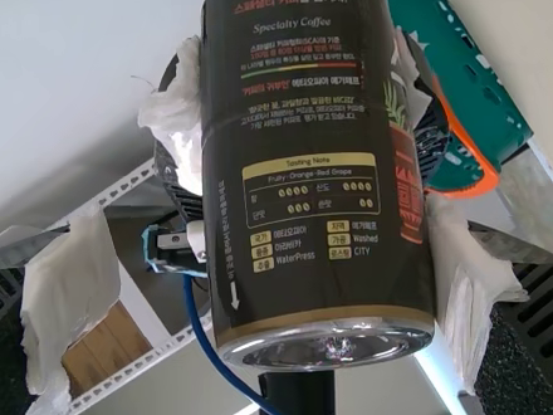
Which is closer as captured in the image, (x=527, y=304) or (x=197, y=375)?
(x=527, y=304)

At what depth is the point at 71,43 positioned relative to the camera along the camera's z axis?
0.75 metres

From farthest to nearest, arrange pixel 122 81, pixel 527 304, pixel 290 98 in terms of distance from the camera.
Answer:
pixel 122 81, pixel 290 98, pixel 527 304

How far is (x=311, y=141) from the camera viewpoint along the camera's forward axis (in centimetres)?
9.6

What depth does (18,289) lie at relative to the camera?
3.33 inches

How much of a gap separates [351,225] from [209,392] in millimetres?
2614

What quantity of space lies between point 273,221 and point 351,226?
0.048ft

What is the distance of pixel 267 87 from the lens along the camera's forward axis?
0.10 m

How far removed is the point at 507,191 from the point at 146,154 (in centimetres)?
198.9

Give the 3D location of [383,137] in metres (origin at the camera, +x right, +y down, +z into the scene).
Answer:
(0.022, -0.014, 0.099)

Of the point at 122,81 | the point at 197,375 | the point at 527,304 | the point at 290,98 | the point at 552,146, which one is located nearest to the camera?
the point at 527,304

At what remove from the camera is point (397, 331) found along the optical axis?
9.0 cm

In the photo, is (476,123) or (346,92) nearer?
(346,92)

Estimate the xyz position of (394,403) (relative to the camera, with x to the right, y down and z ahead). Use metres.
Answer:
(0.591, 0.983, 2.407)

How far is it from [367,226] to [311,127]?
0.88 inches

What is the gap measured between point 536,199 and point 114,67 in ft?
7.08

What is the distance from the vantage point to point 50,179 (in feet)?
4.00

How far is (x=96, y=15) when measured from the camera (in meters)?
0.73

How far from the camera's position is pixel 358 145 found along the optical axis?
0.10m

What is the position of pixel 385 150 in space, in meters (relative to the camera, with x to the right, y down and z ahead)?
(0.022, -0.011, 0.099)

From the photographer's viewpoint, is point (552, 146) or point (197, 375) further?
point (197, 375)

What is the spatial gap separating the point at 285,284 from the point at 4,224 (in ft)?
4.73

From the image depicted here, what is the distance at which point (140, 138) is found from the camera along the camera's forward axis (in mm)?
1340
